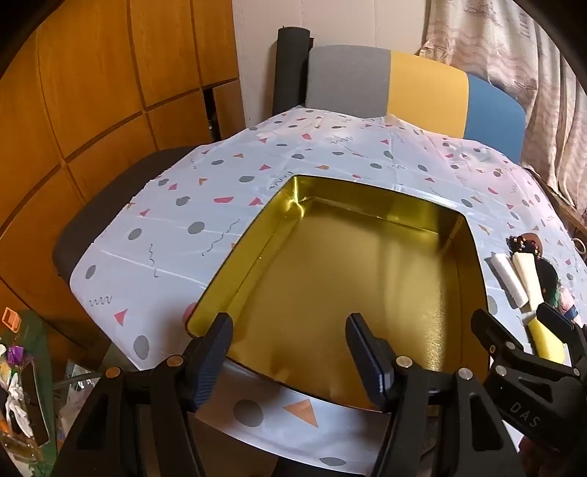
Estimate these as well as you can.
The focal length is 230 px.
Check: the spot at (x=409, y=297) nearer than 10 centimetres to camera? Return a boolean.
false
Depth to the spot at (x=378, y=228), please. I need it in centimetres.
31.3
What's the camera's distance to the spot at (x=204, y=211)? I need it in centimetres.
37.1
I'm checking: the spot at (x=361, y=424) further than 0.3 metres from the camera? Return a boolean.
false
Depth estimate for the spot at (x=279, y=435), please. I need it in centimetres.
15.7
